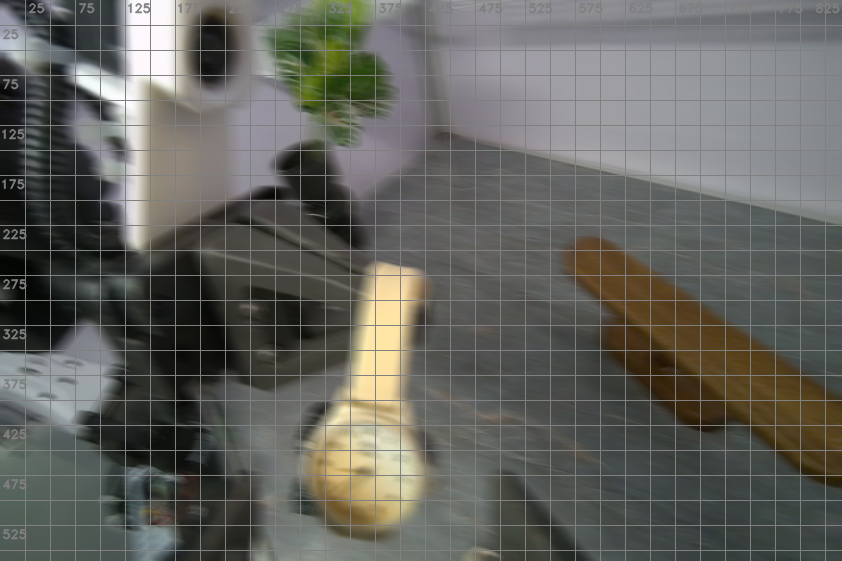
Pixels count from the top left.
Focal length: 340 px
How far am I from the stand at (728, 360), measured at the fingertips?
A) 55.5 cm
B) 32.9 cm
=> B
